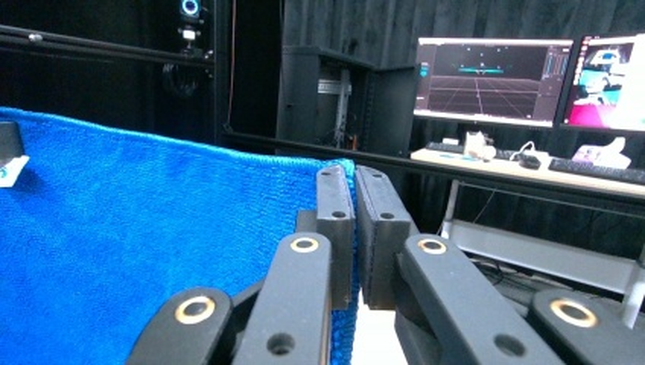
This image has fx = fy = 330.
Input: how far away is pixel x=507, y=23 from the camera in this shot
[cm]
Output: The camera is 172.4 cm from pixel x=507, y=23.
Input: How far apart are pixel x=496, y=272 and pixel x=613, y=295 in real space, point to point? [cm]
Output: Close to 53.7 cm.
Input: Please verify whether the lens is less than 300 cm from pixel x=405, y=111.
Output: Yes.
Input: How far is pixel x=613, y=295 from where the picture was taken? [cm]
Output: It's 168.3 cm away.
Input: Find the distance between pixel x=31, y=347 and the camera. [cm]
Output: I'd estimate 22.6 cm.
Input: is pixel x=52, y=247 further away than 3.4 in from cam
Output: Yes.
